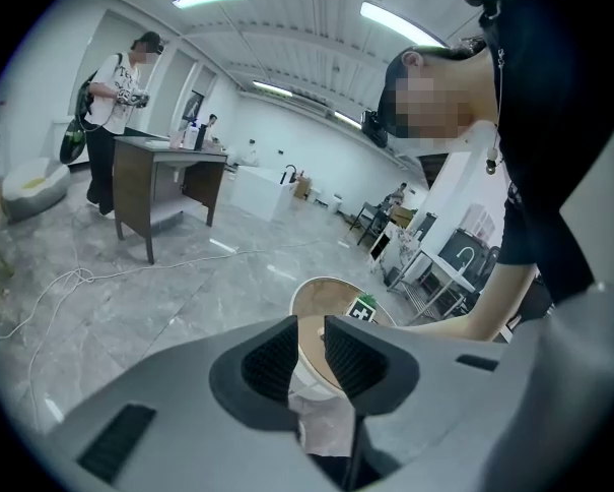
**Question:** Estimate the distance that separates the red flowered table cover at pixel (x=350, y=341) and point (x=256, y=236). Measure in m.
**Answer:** I can't spot any red flowered table cover.

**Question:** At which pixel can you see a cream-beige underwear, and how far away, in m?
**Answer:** This image doesn't seem to have a cream-beige underwear in it.

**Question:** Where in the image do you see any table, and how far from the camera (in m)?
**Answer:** (x=330, y=289), 0.85 meters

